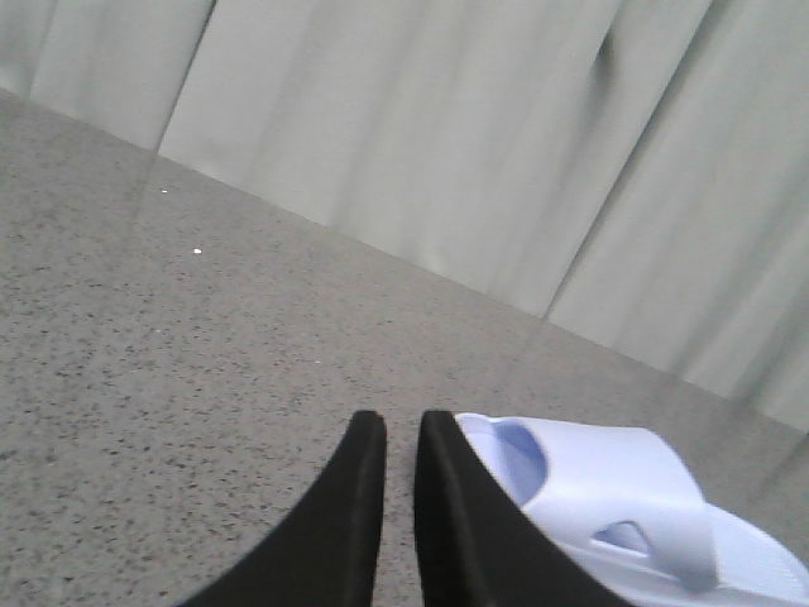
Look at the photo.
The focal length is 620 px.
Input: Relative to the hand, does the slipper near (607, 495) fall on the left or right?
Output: right
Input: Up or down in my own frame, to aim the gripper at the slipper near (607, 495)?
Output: down
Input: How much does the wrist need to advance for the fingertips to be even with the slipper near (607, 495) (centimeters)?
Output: 13.7 centimetres
